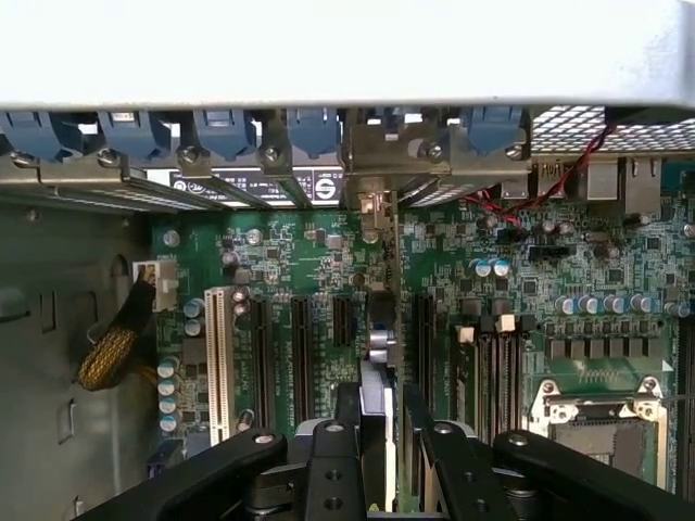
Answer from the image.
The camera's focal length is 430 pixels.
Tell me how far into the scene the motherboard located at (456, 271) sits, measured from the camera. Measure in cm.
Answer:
Depth: 21.9 centimetres.
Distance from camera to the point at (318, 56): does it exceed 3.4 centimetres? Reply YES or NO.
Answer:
YES
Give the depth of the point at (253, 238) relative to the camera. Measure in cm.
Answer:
Looks like 21.5 centimetres.
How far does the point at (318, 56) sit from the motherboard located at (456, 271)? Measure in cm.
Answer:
They're about 17.0 centimetres apart.
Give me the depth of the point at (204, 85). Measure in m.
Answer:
Approximately 0.063 metres.
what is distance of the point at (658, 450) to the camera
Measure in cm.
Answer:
The depth is 22.7 centimetres.
